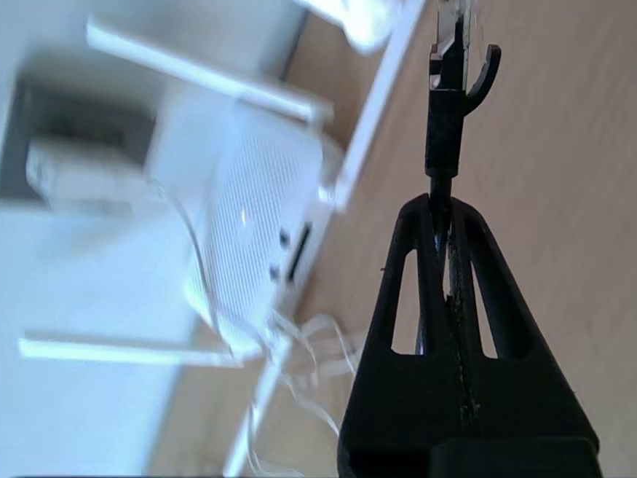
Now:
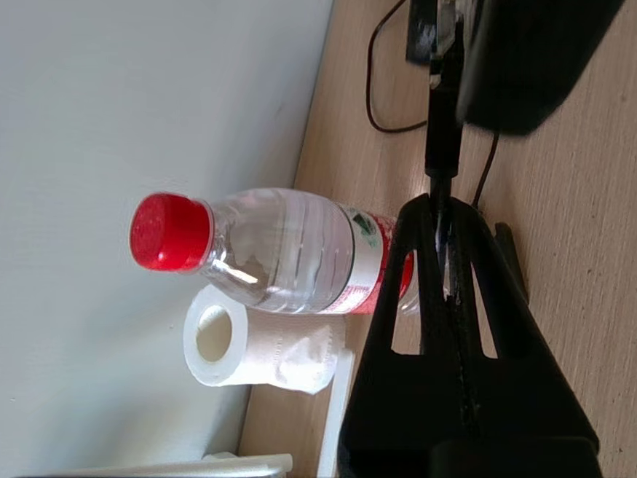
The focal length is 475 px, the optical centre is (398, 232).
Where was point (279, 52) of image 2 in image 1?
out of view
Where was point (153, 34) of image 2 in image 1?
out of view
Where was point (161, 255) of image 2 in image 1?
out of view
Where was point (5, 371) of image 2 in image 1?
out of view
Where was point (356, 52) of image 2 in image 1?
out of view
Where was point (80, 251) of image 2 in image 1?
out of view
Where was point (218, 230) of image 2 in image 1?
out of view
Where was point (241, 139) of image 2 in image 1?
out of view
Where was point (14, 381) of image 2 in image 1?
out of view
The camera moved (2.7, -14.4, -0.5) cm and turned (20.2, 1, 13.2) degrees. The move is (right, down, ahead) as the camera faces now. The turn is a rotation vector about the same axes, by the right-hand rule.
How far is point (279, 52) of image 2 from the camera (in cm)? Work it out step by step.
Match in image 1: out of view, so can't triangulate
Depth ~ 45.6 cm
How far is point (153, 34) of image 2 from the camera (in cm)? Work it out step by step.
Match in image 1: out of view, so can't triangulate
Depth ~ 36.7 cm
